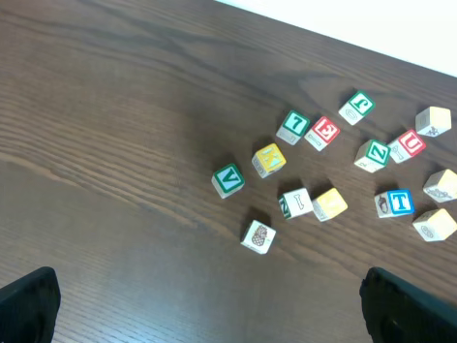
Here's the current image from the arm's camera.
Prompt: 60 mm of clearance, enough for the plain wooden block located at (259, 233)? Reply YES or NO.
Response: YES

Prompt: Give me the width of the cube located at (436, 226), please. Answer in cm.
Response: About 4.1 cm, judging by the image.

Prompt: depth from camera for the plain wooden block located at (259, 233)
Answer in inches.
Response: The depth is 14.7 in.

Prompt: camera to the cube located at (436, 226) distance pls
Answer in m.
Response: Maybe 0.390 m.

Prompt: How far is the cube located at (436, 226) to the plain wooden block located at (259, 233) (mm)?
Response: My estimate is 225 mm.

